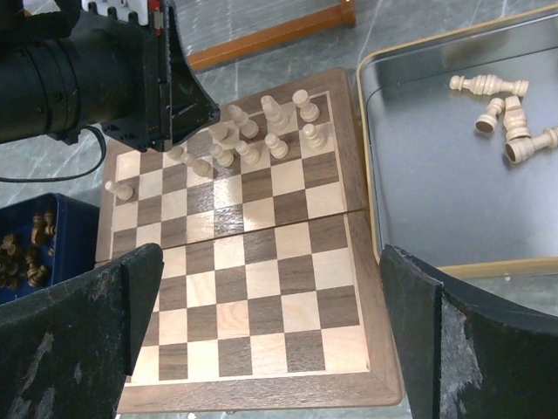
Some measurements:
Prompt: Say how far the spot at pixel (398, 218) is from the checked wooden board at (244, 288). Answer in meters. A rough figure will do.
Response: 0.14 meters

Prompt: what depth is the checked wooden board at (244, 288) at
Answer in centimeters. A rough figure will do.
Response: 33 centimeters

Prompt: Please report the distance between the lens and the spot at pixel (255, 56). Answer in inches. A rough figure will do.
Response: 17 inches

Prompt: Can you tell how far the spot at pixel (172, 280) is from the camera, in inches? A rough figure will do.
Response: 14 inches

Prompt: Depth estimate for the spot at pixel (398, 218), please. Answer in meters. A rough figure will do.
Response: 0.31 meters

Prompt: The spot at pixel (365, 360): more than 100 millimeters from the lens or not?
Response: yes

